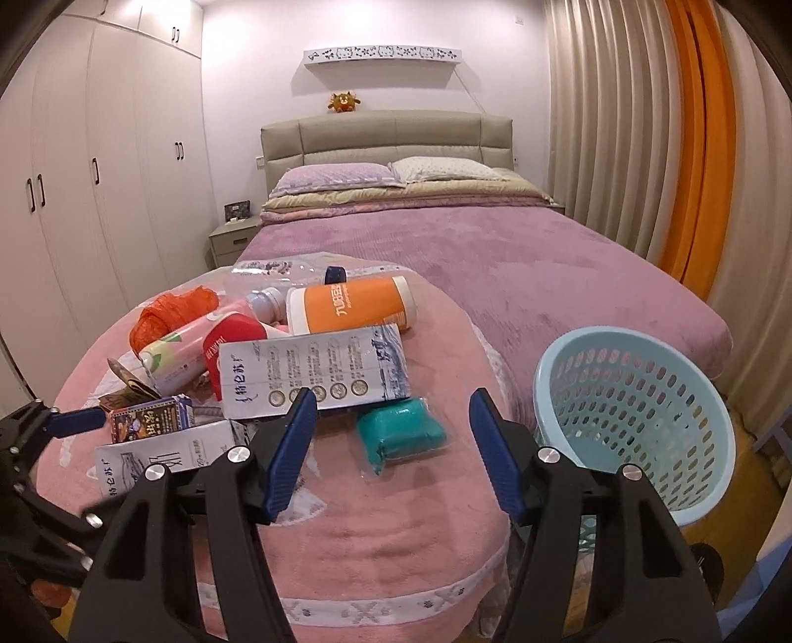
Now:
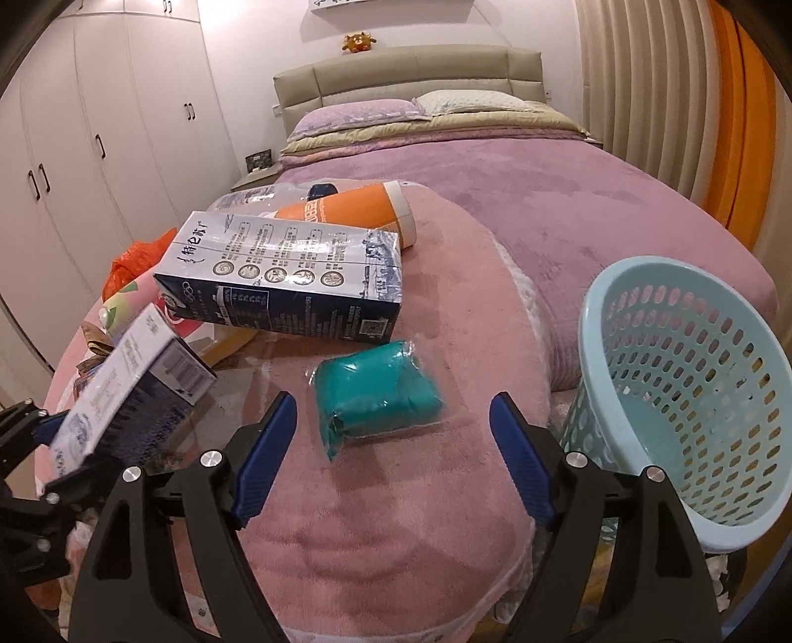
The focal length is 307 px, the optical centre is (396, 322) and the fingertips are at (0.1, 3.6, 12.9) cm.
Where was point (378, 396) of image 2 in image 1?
[407, 431]
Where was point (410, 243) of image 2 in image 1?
[410, 325]
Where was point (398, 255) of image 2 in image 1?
[401, 349]
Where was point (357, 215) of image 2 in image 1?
[374, 305]
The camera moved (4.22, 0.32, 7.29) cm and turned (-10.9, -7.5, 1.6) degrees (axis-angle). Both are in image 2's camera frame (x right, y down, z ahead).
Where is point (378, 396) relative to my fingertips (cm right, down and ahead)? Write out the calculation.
In image 1: (407, 431)
Lens distortion: small
Without the rotation = (407, 431) rotated by (10.9, 7.5, -1.6) degrees = (448, 369)
Disparity in x = 448 − 378 = 70 px
Pixels from centre = 448 − 396 = 52 px
Depth = (focal length × move right − pixels from centre × move ahead) ÷ disparity = (307 × 4.22 − 52 × 7.29) ÷ 70 = (1295.54 − 379.08) ÷ 70 = 916.46 ÷ 70 = 13.1 cm
Right of the camera = (x − centre x) × depth ÷ focal length = (378 − 396) × 13.1 ÷ 307 = -0.8 cm
Down from the camera = (y − centre y) × depth ÷ focal length = (396 − 322) × 13.1 ÷ 307 = 3.2 cm
Offset = (right, down, depth) − fingertips = (-0.8, 3.2, 13.1) − (0.1, 3.6, 12.9) = (-0.9, -0.4, 0.2) cm
Between the fingers? yes
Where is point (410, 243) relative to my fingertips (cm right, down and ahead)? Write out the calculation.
In image 1: (410, 325)
Lens distortion: small
Without the rotation = (410, 325) rotated by (10.9, 7.5, -1.6) degrees = (451, 265)
Disparity in x = 451 − 410 = 41 px
Pixels from centre = 451 − 396 = 55 px
Depth = (focal length × move right − pixels from centre × move ahead) ÷ disparity = (307 × 4.22 − 55 × 7.29) ÷ 41 = (1295.54 − 400.95) ÷ 41 = 894.59 ÷ 41 = 21.8 cm
Right of the camera ≈ 1.0 cm
Down from the camera ≈ -5.8 cm
Offset = (right, down, depth) − fingertips = (1.0, -5.8, 21.8) − (0.1, 3.6, 12.9) = (0.9, -9.4, 8.9) cm
Between the fingers? no
